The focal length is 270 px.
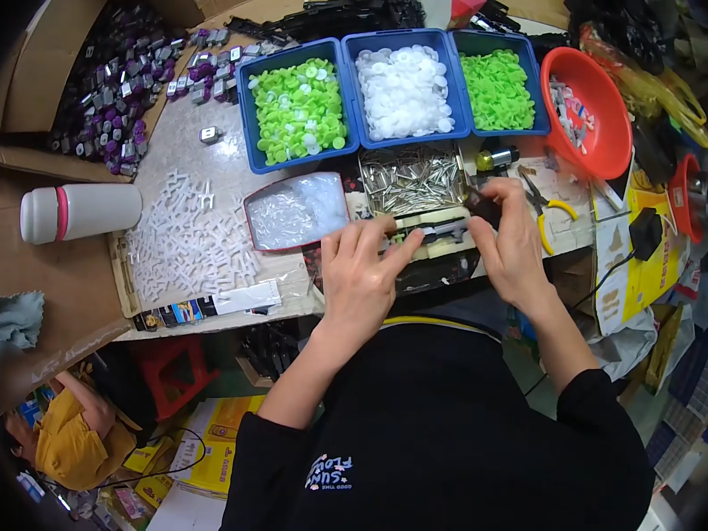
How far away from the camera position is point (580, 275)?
41.0cm

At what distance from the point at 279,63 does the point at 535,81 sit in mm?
312

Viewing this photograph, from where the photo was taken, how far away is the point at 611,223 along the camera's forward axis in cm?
29.2

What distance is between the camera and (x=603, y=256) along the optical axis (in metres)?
0.304

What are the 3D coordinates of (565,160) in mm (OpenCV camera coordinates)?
(312, -157, 289)

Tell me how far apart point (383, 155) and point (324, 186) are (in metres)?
0.076

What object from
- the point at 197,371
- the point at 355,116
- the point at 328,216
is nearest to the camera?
the point at 355,116

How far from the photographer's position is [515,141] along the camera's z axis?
287 millimetres

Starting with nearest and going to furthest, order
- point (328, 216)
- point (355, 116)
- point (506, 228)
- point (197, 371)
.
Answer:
point (506, 228) < point (355, 116) < point (328, 216) < point (197, 371)

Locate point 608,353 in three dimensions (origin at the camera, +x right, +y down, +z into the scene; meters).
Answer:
(0.777, 0.283, 0.521)

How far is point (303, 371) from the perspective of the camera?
0.275 meters

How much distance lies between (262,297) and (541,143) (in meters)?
0.441

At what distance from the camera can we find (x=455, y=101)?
9.67 inches

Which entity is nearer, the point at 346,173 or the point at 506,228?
the point at 506,228

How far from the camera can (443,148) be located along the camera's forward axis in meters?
0.285

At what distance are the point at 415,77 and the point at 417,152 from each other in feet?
0.296

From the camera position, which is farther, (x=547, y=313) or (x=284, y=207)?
(x=284, y=207)

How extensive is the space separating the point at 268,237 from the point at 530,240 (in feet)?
0.961

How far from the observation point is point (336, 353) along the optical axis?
26.3 centimetres

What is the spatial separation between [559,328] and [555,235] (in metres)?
0.158

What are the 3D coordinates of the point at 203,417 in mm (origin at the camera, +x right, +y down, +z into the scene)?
(-811, 804, 1107)

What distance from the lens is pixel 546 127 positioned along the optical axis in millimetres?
243

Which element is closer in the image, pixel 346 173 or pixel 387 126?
pixel 387 126
